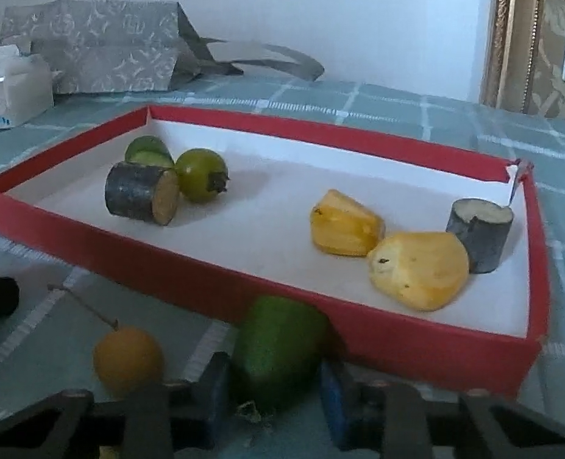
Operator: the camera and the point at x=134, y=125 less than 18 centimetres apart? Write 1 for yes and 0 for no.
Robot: 0
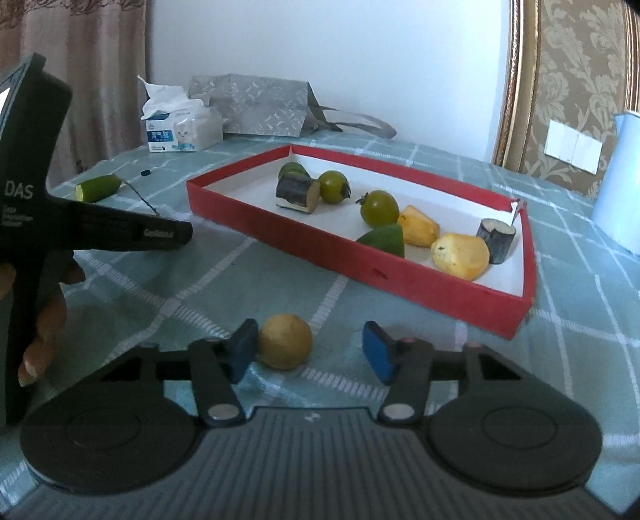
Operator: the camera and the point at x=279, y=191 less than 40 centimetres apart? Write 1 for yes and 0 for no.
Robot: 1
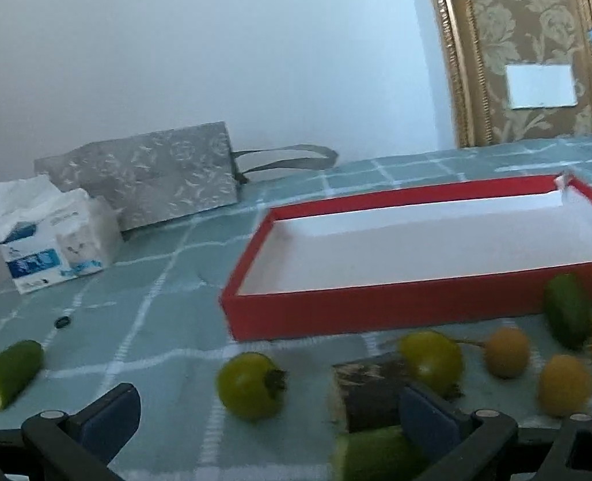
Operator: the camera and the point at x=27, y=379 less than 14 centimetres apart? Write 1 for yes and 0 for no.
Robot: 0
